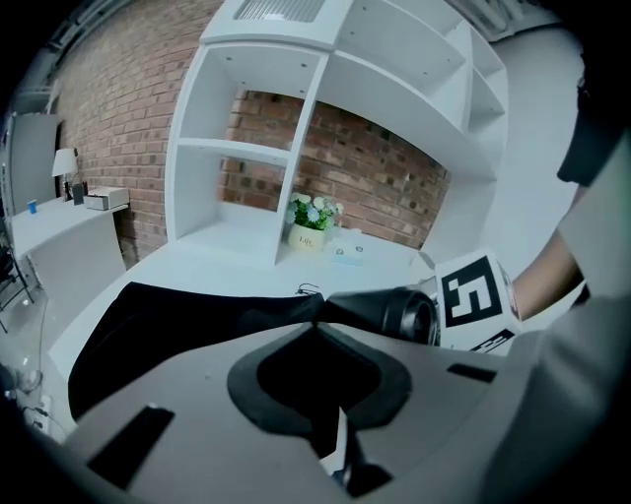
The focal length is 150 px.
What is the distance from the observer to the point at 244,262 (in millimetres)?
337

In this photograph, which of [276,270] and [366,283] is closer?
[276,270]

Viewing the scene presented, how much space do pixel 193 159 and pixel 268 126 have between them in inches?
12.56

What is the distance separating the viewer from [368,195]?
611mm

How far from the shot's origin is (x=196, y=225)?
0.383 metres

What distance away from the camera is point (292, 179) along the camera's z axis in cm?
30.0

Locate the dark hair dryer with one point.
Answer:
(389, 309)

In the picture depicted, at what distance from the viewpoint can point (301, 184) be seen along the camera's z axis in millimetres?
565

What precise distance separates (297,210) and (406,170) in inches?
21.65

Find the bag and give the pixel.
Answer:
[167, 316]

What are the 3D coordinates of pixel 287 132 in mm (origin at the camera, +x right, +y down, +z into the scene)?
(-103, -446, 467)

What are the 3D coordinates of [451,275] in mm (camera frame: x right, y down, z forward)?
(129, 23, 111)

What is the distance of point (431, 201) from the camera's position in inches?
25.40

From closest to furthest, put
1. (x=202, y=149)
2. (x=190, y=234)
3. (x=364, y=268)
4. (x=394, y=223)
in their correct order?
(x=202, y=149), (x=190, y=234), (x=364, y=268), (x=394, y=223)

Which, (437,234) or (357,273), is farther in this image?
(437,234)

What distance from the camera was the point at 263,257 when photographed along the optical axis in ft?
1.240

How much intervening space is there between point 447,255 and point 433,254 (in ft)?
0.249

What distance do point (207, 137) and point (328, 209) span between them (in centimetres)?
40.8

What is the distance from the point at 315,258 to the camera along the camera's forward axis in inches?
18.01
